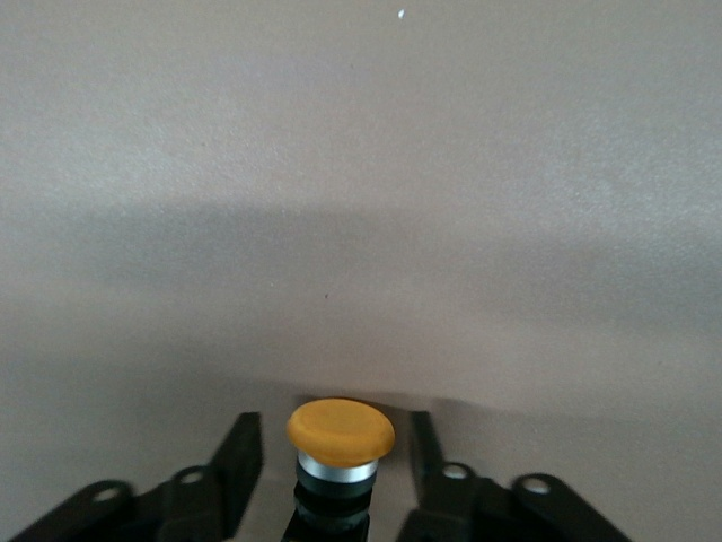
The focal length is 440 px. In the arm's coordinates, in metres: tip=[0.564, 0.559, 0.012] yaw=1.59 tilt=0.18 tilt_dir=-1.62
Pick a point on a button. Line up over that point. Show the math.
Button: pixel (339, 442)
Going straight down, the gripper lands at: (334, 431)
Offset right in the picture ~ 0.006 m
Offset up in the picture ~ 0.008 m (as if seen from straight overhead; perspective puts the point's pixel below the landing spot)
Picture right, in the arm's axes = (cos(yaw), sin(yaw)) = (cos(1.59), sin(1.59)) = (-0.019, 1.000)
Picture up, in the arm's axes = (-sin(yaw), cos(yaw)) = (-1.000, -0.019)
Move = offset right * picture right + offset up * picture up = 0.006 * (-0.019, 1.000) + 0.008 * (-1.000, -0.019) = (-0.008, 0.006) m
Goal = tip + move = (0.564, 0.559) + (-0.008, 0.006) = (0.556, 0.565) m
Distance to move = sqrt((-0.008)**2 + 0.006**2) = 0.010 m
Lined up already (within 0.02 m)? 0.010 < 0.02, so yes
